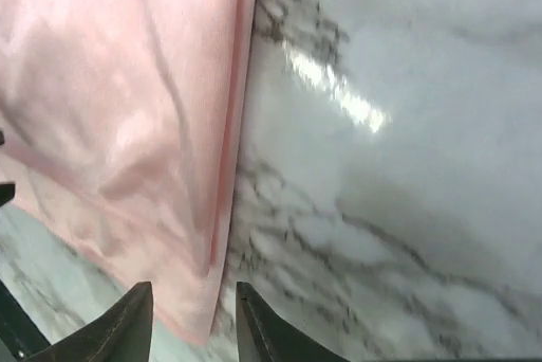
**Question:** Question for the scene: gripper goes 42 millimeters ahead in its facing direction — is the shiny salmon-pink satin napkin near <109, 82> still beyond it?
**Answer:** yes

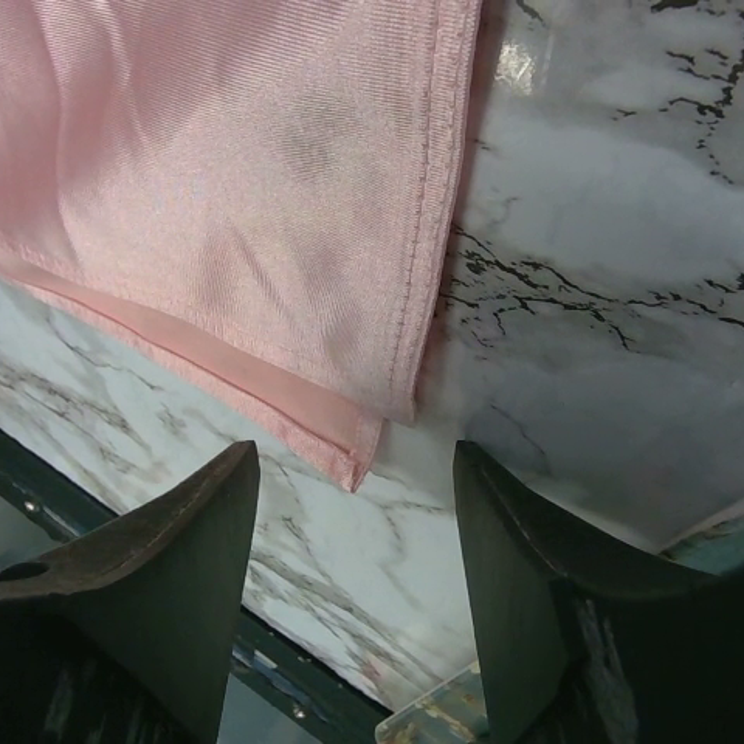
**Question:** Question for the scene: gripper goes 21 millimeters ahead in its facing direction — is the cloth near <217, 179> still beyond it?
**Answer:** yes

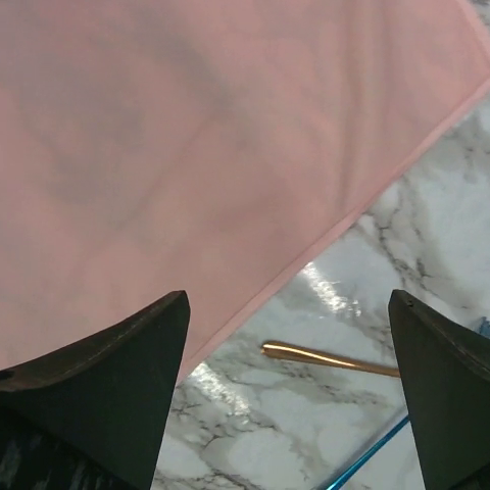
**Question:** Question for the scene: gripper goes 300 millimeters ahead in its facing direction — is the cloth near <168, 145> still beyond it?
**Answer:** no

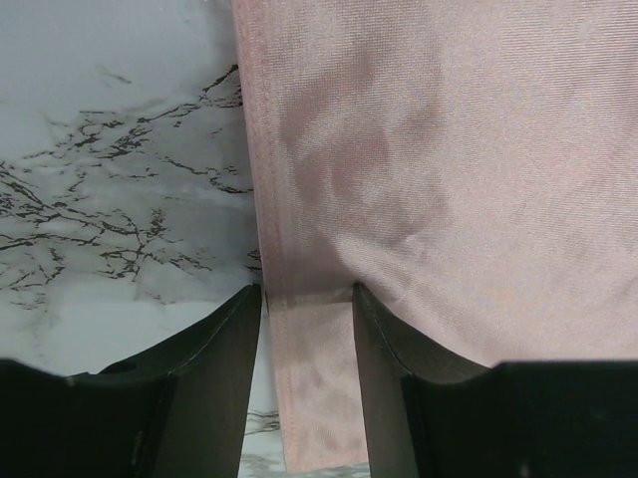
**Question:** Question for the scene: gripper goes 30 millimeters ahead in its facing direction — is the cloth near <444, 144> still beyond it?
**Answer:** no

